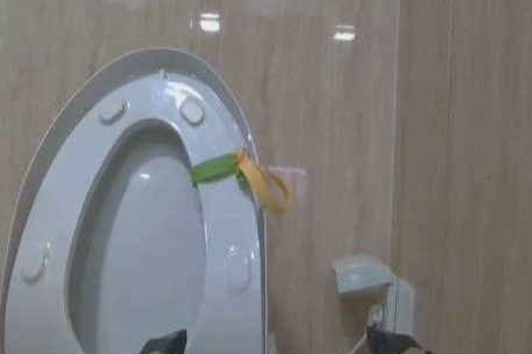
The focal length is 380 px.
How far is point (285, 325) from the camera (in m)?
0.84
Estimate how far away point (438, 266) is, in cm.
63.8
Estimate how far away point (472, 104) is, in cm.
54.5
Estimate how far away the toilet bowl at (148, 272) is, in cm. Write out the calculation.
Physical size ≈ 37.7 cm
Opposite edges: (6, 272), (264, 272)
Size in pixels = 264 - 6 = 258 px
Depth = focal length × physical size / size in pixels = 380 × 37.7 / 258 = 55.5 cm
